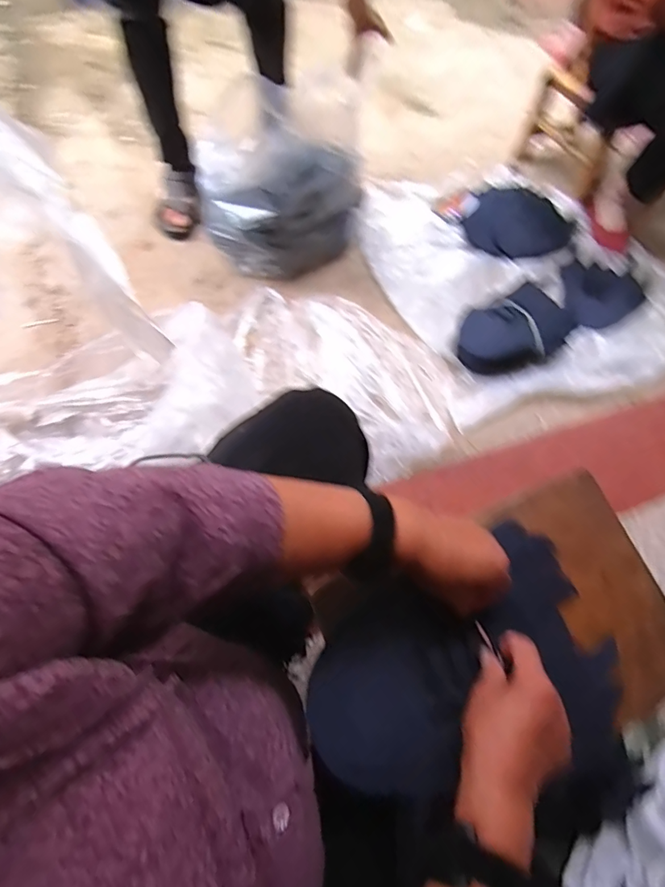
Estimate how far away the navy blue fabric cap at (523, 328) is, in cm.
107.7
